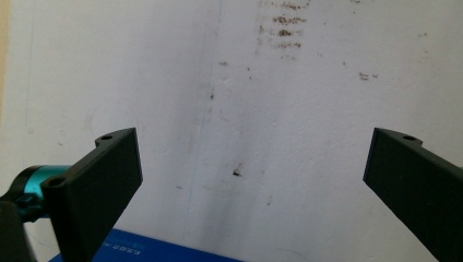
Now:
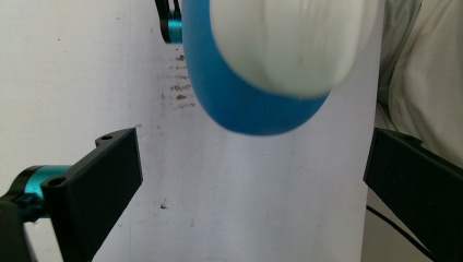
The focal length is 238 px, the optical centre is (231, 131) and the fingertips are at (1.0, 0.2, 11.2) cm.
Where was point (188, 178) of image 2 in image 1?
[275, 141]
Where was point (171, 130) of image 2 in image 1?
[265, 75]
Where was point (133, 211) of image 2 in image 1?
[198, 172]
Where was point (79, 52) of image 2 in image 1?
out of view
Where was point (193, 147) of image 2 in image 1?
[289, 102]
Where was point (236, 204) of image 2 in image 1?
[331, 186]
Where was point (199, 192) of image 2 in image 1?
[285, 162]
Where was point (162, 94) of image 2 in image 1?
[260, 26]
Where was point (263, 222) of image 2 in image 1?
[363, 216]
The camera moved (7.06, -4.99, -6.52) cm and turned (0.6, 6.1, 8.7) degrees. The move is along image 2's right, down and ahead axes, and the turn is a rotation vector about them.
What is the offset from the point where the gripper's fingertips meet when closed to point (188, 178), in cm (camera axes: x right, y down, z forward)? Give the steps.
Same point in image 1: (275, 141)
Lens distortion: small
Corrected for the turn = (275, 141) rotated by (-0.6, -6.1, -8.7) degrees = (250, 139)
Disparity in x = 250 - 188 = 62 px
Pixels from centre = 250 - 231 = 19 px
Depth = (focal length * move right - pixels from centre * move ahead) / disparity = (238 * 7.06 - 19 * (-6.52)) / 62 = (1680.28 - (-123.88)) / 62 = 1804.16 / 62 = 29.1 cm
Right of the camera = (x - centre x) * depth / focal length = (188 - 231) * 29.1 / 238 = -5.3 cm
Down from the camera = (y - centre y) * depth / focal length = (178 - 131) * 29.1 / 238 = 5.7 cm
From the fingertips = (right, down, depth) - fingertips = (-5.3, 5.7, 29.1) - (1.0, 0.2, 11.2) = (-6.3, 5.5, 17.9) cm
Is that point where the fingertips would close? no
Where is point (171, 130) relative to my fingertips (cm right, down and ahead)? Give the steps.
Same point in image 1: (265, 75)
Lens distortion: small
Corrected for the turn = (265, 75) rotated by (-0.6, -6.1, -8.7) degrees = (231, 75)
Disparity in x = 231 - 171 = 60 px
Pixels from centre = 231 - 231 = 0 px
Depth = (focal length * move right - pixels from centre * move ahead) / disparity = (238 * 7.06 - 0 * (-6.52)) / 60 = (1680.28 - 0) / 60 = 1680.28 / 60 = 28.0 cm
Right of the camera = (x - centre x) * depth / focal length = (171 - 231) * 28.0 / 238 = -7.1 cm
Down from the camera = (y - centre y) * depth / focal length = (130 - 131) * 28.0 / 238 = -0.1 cm
From the fingertips = (right, down, depth) - fingertips = (-7.1, -0.1, 28.0) - (1.0, 0.2, 11.2) = (-8.1, -0.3, 16.8) cm
Is that point where the fingertips would close? no
